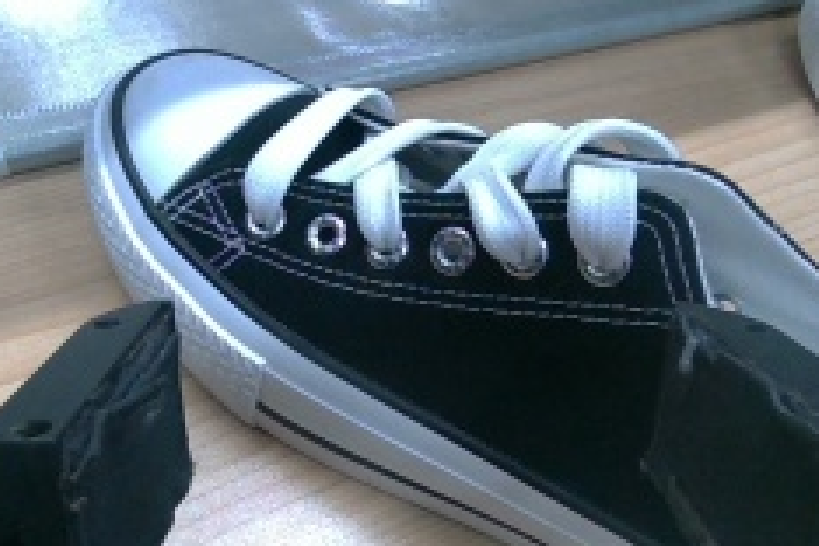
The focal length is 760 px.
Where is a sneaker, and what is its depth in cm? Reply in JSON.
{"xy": [428, 274], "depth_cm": 16.1}
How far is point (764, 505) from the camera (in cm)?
8.3
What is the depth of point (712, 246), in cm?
15.5
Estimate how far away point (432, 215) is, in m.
0.160
